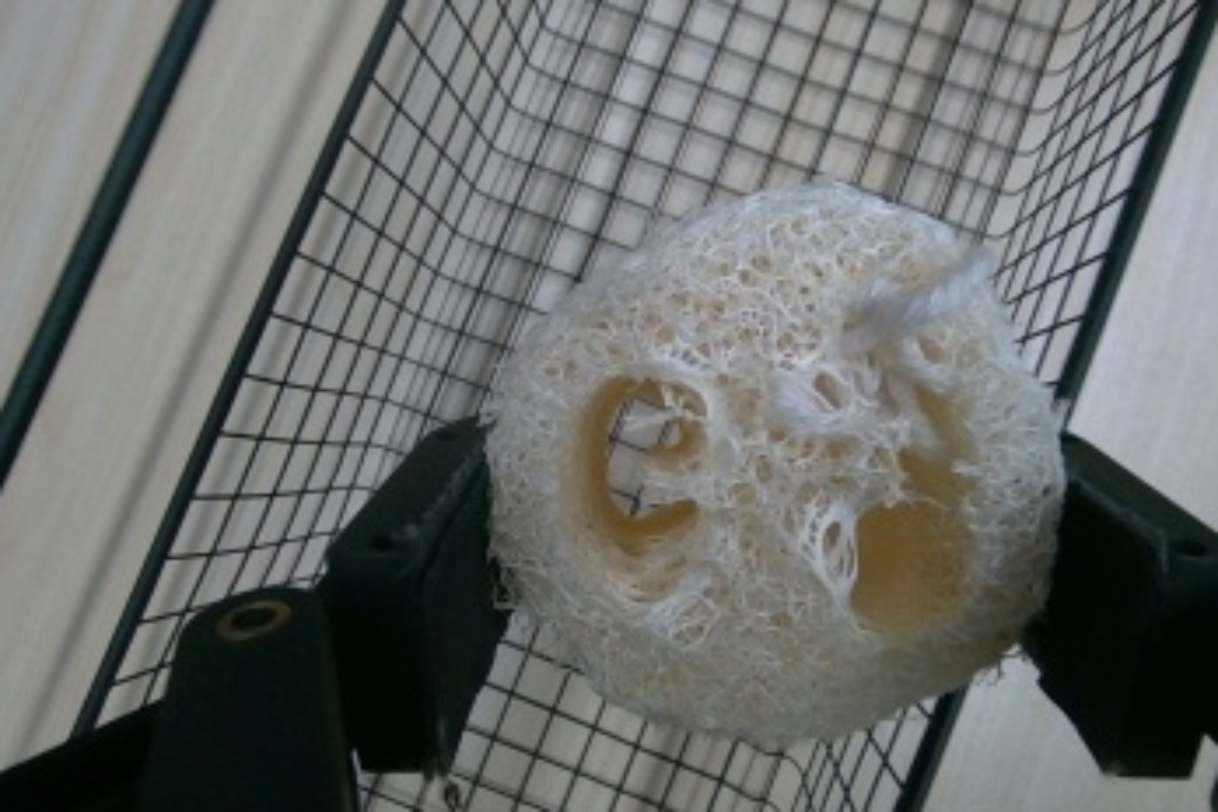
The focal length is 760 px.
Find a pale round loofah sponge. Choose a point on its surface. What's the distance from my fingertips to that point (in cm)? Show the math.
Where the fingertips would meet: pixel (744, 467), depth ≈ 11.4 cm
Pale round loofah sponge: pixel (785, 355), depth ≈ 7.8 cm
Forward = object depth − fingertip depth = 7.8 − 11.4 = -3.6 cm
Right of the fingertips ≈ 0.1 cm
Down from the fingertips ≈ -1.4 cm
Distance = √(forward² + right² + down²) = √((-3.6)² + 0.1² + (-1.4)²) = 3.9 cm
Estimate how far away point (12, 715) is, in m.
0.220
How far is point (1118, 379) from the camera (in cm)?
21.4
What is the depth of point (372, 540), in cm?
7.0
